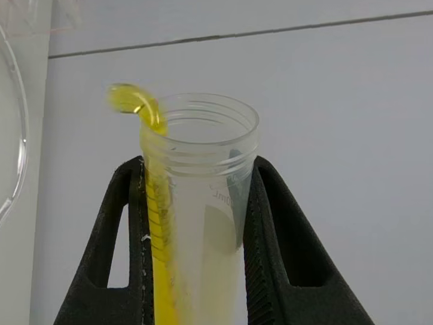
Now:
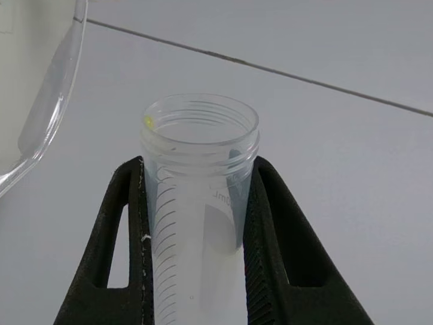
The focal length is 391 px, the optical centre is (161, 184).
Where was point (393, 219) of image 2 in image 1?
[421, 132]
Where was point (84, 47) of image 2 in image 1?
[67, 81]
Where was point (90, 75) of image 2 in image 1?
[81, 104]
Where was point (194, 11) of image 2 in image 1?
[156, 7]
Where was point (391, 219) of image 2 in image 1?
[419, 133]
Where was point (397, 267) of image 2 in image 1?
out of view
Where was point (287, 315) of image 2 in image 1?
on the gripper
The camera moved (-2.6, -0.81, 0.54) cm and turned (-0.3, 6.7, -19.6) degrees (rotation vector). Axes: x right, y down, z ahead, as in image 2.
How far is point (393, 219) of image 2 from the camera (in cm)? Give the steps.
Match in image 1: (421, 132)
Lens distortion: small
With the camera's turn undone = (421, 132) rotated by (0.3, -6.7, 19.6) degrees = (363, 210)
Disparity in x = 363 - 393 = -30 px
Pixels from centre = 363 - 161 = 202 px
Depth = (focal length · move right - pixels from centre · move ahead) / disparity = (391 · (-2.6) - 202 · 0.54) / (-30) = (-1016.6 - 109.08) / (-30) = -1125.68 / (-30) = 37.5 cm
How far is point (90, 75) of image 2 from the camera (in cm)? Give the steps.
Match in image 1: (81, 104)
Lens distortion: small
With the camera's turn undone = (81, 104) rotated by (0.3, -6.7, 19.6) degrees = (66, 69)
Disparity in x = 66 - 90 = -24 px
Pixels from centre = 66 - 161 = -95 px
Depth = (focal length · move right - pixels from centre · move ahead) / disparity = (391 · (-2.6) - (-95) · 0.54) / (-24) = (-1016.6 - (-51.3)) / (-24) = -965.3 / (-24) = 40.2 cm
